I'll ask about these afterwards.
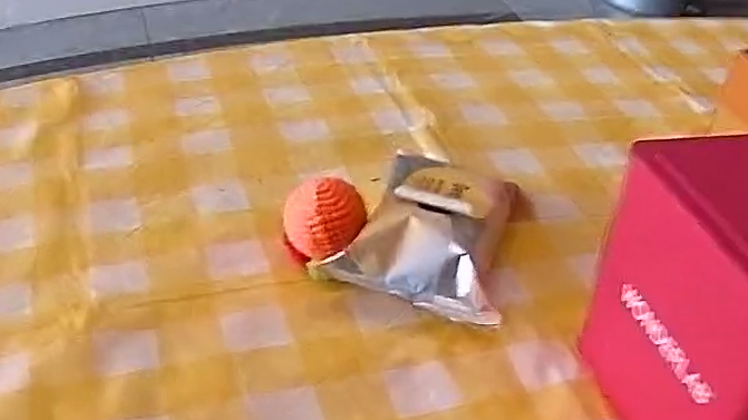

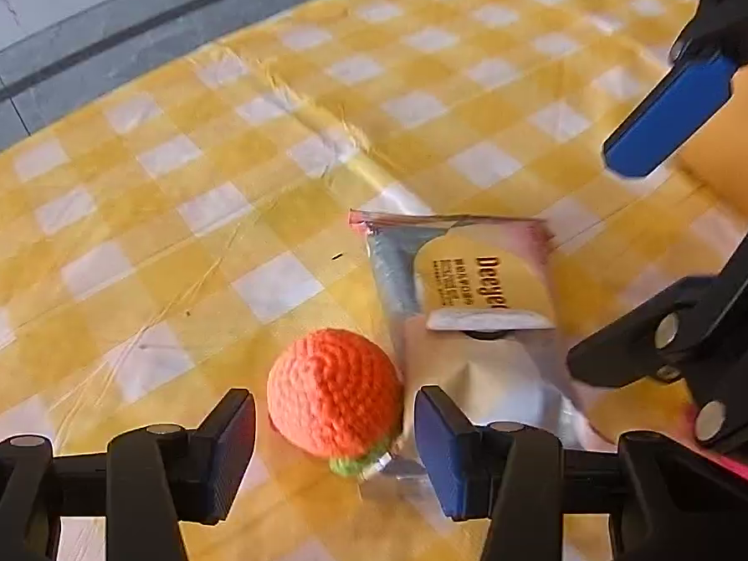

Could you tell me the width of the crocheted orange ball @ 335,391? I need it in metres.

Just about 0.044 m.

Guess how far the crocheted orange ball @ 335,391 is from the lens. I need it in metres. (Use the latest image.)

Its depth is about 0.179 m.

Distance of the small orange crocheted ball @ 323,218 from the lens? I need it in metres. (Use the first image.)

0.391 m.

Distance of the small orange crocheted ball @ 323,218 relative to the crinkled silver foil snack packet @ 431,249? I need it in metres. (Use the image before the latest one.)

About 0.053 m apart.

